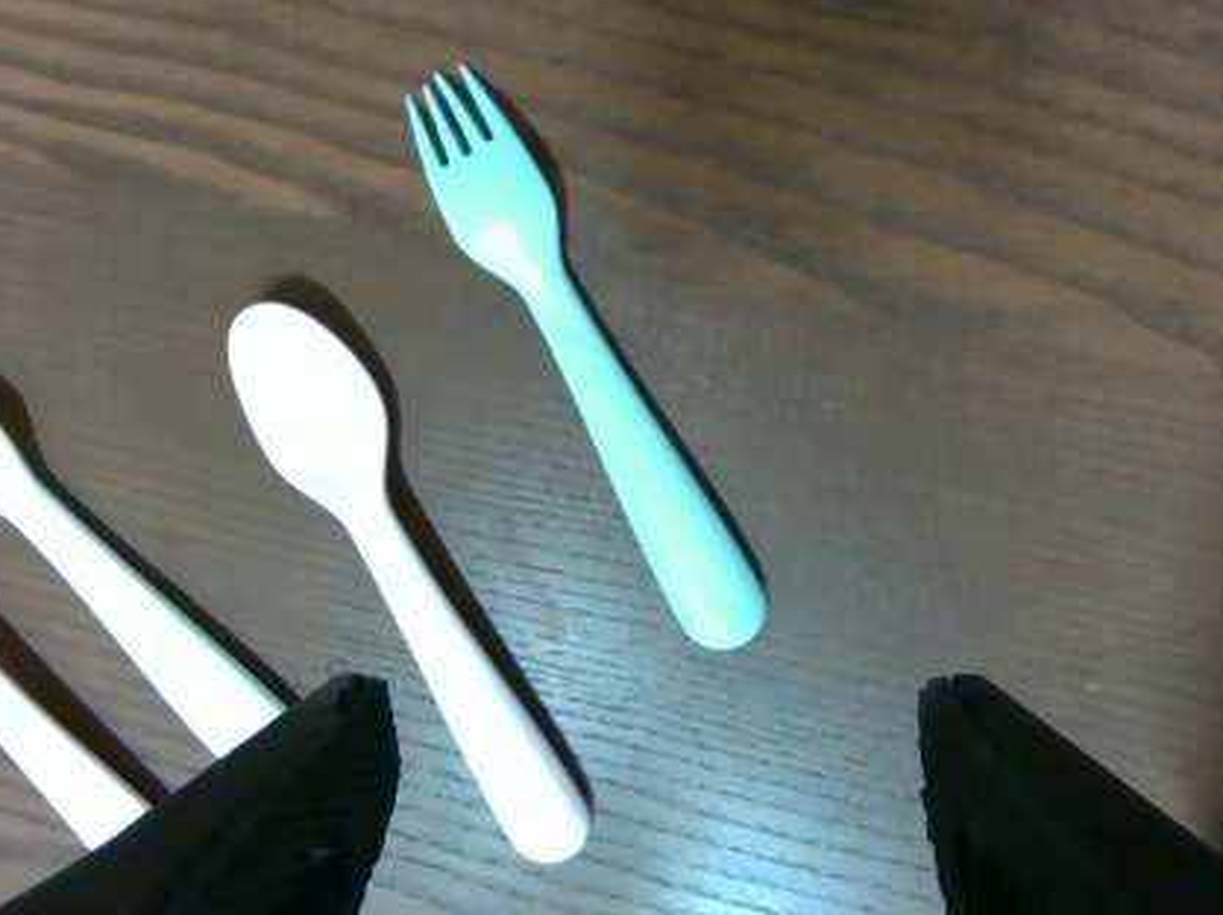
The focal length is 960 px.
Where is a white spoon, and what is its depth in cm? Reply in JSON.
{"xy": [303, 382], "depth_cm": 23.6}
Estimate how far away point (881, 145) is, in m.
0.233
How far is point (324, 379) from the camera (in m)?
0.236
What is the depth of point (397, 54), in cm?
23.7
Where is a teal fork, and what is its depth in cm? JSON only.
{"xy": [494, 195], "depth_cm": 22.9}
